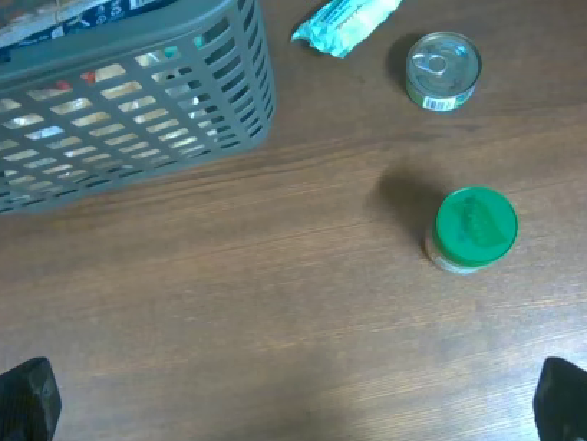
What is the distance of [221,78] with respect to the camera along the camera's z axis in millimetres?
323

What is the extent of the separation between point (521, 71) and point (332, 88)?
0.668 ft

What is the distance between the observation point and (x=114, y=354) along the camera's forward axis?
49.0 cm

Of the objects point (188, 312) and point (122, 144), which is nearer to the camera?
point (122, 144)

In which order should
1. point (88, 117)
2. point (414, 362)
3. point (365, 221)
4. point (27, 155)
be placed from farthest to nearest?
1. point (365, 221)
2. point (414, 362)
3. point (27, 155)
4. point (88, 117)

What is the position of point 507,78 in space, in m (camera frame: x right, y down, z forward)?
(0.230, -0.152, 0.492)

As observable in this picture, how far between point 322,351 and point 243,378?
8.3 centimetres

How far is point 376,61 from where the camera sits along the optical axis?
51.7cm

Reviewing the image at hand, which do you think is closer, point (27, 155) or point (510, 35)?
point (27, 155)

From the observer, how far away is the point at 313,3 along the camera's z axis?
1.782 feet

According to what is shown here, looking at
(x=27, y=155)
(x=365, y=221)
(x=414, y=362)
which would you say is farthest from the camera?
(x=365, y=221)

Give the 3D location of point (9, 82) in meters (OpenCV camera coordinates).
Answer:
(-0.151, -0.073, 0.245)

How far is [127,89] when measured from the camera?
31.1 centimetres

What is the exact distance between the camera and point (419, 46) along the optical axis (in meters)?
0.478

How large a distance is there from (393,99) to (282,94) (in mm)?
125

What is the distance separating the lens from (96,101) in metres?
0.304

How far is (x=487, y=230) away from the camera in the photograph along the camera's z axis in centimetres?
38.0

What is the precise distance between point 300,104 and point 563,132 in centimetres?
27.6

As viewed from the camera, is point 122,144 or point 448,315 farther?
point 448,315

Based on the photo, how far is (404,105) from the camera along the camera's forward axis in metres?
0.501

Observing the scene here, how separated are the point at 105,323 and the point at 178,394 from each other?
0.110 meters

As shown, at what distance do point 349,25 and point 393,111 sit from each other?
0.103 m

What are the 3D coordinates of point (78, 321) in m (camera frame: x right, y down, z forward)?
(-0.231, 0.108, 0.503)
